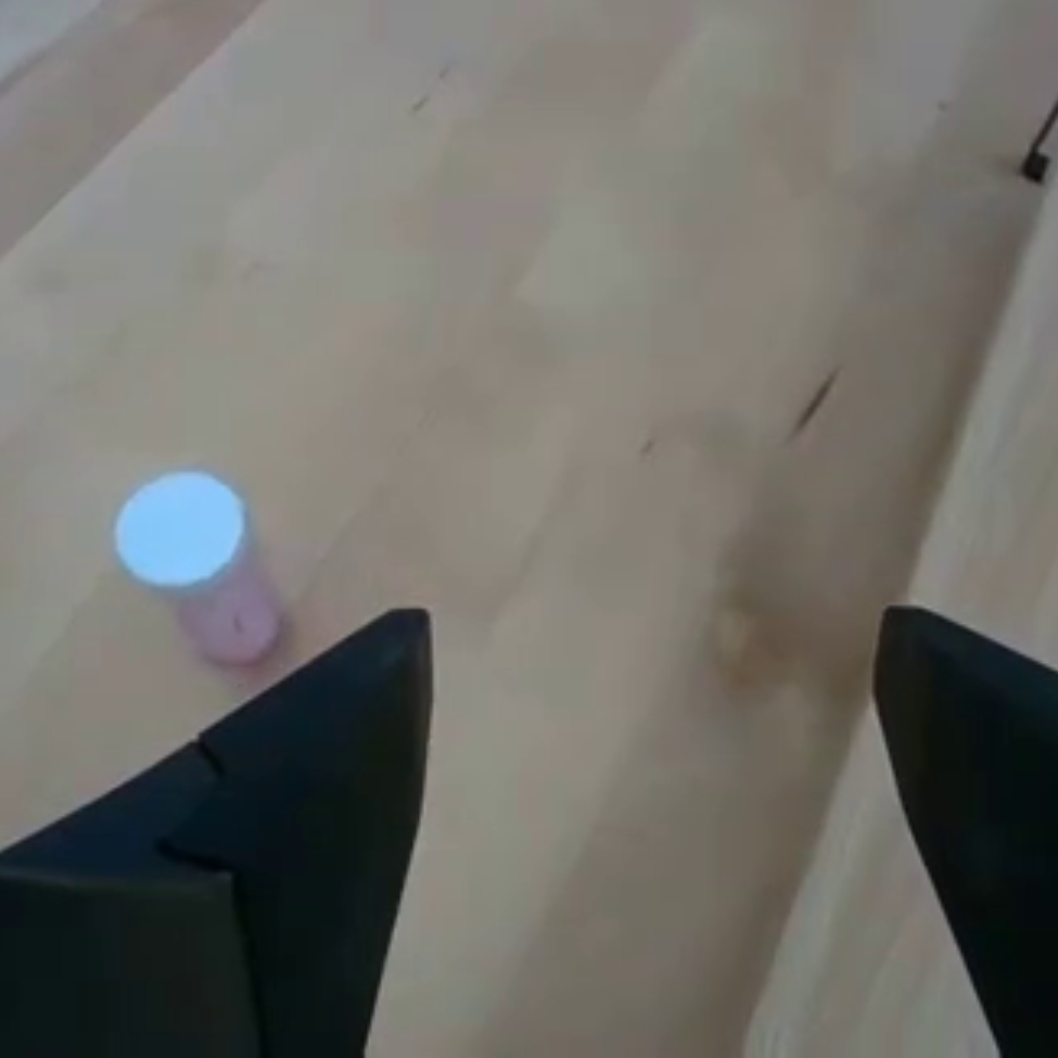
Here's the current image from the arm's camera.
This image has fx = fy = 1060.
Looking at the picture, what's the actual width of the white cap @ [187, 515]? Reply in plain English.
I'd say 2.7 cm.
Can you tell how far the white cap @ [187, 515] is from the camera? Reply in plain English.
The white cap @ [187, 515] sits about 22.3 cm away.
